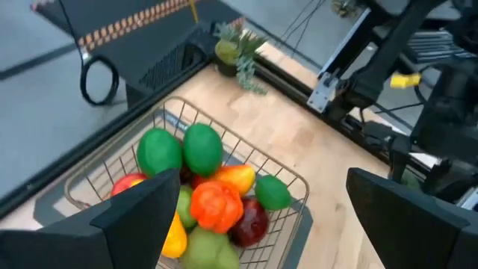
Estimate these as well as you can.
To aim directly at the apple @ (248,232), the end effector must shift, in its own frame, down.
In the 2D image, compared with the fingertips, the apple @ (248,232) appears lower.
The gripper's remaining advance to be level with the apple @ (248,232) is 207 millimeters.
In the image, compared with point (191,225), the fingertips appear higher.
